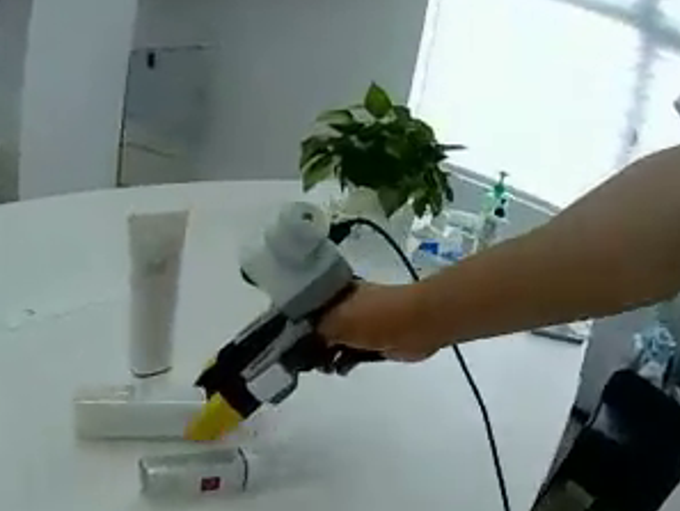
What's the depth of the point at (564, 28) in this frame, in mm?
approximately 2148 mm

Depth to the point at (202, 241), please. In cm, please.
approximately 91.7 cm

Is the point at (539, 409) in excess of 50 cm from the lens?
yes

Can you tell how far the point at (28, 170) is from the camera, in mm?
approximately 2331 mm

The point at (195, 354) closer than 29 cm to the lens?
no

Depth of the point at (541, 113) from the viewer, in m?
approximately 2.281 m

